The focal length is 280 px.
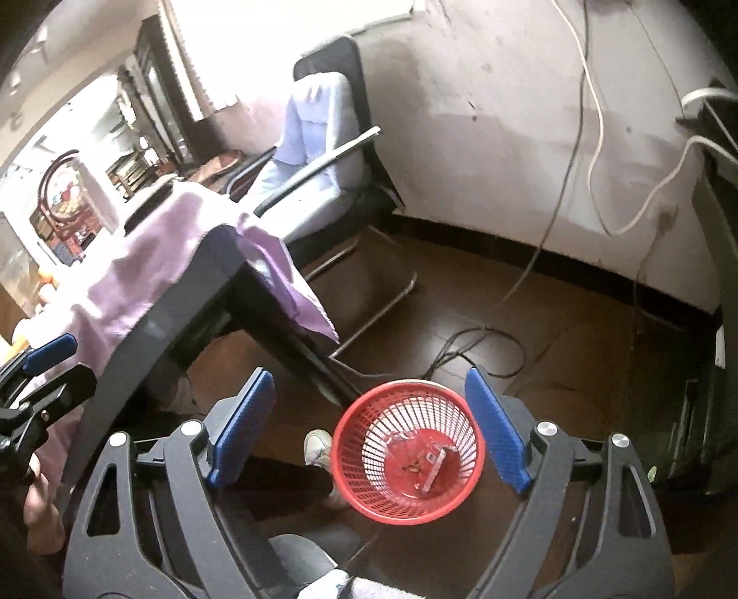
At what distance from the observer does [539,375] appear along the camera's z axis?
0.701 meters

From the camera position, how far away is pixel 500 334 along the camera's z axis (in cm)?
83.6

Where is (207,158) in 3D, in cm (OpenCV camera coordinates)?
(-114.3, -95.8, 159.0)

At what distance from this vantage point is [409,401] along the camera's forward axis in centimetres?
41.9

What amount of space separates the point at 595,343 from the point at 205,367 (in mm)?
1556

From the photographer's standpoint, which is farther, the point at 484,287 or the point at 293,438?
the point at 484,287

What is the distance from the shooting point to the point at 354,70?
0.520 metres

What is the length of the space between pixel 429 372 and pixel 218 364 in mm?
914

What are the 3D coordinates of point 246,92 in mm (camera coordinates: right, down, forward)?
(-645, -1051, 1092)

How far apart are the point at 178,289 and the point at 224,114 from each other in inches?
67.33

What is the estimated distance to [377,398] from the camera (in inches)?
15.98

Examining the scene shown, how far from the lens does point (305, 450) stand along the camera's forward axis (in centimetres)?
73.6

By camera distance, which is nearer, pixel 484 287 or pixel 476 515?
pixel 476 515

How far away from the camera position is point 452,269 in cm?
107.0

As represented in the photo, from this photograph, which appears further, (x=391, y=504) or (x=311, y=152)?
(x=311, y=152)

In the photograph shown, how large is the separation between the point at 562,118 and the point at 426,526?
109.9 centimetres

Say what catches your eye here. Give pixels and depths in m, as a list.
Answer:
- wrapper (433, 472): 0.368 m
- bin (408, 454): 0.430 m

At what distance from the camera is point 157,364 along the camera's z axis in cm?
26.1
